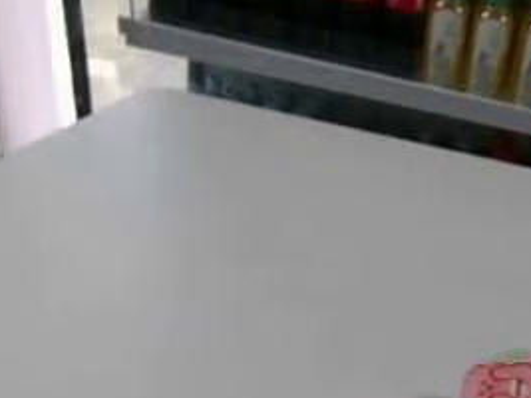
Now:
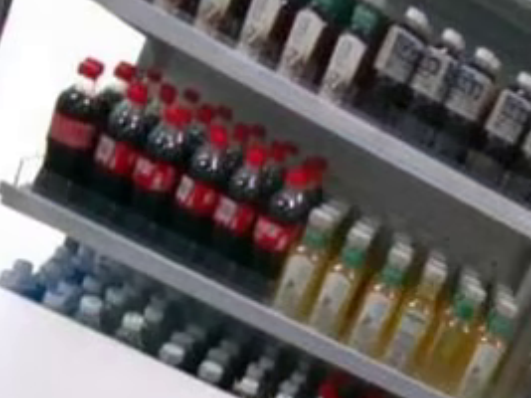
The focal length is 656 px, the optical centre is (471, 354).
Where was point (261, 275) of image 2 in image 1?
[405, 47]
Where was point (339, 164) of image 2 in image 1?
out of view
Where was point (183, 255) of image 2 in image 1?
[319, 48]
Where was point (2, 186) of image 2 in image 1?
[122, 22]
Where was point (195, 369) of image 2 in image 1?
hidden
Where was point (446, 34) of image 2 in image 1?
out of view
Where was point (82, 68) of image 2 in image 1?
out of view
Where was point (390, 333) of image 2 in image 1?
out of view
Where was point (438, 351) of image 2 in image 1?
out of view
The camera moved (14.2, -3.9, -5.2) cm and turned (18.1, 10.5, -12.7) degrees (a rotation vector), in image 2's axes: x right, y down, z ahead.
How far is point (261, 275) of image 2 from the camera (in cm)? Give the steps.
In image 1: (405, 47)
Lens distortion: small
With the camera's turn undone = (405, 47) rotated by (-18.1, -10.5, 12.7) degrees = (336, 249)
Shift in x = 336 - 261 = 75 px
Pixels from centre = 336 - 471 = -135 px
Depth = (focal length * move right - pixels from centre * move ahead) / shift = (656 * 14.2 - (-135) * (-5.2)) / 75 = (9315.2 - 702) / 75 = 8613.2 / 75 = 114.8 cm
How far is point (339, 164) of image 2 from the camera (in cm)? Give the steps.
In image 1: out of view, so can't triangulate
Depth by eye ≈ 139.2 cm
